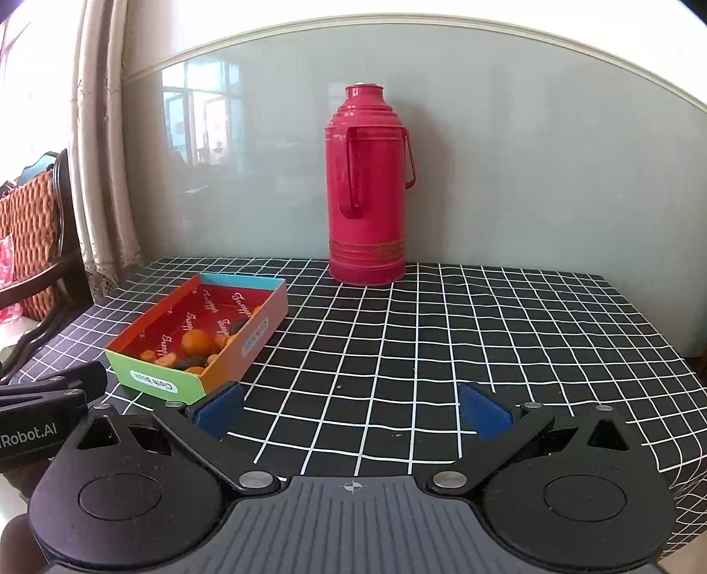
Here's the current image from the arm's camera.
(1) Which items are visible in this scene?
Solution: The scene contains a red thermos, an open box holding small round fruits, a black and white checked tablecloth, a chair, a curtain and a robotic gripper.
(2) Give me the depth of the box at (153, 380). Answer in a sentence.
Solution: The depth of the box at (153, 380) is 31.4 centimeters.
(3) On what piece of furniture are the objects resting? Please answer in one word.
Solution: Table
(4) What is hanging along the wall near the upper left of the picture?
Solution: A light-coloured curtain
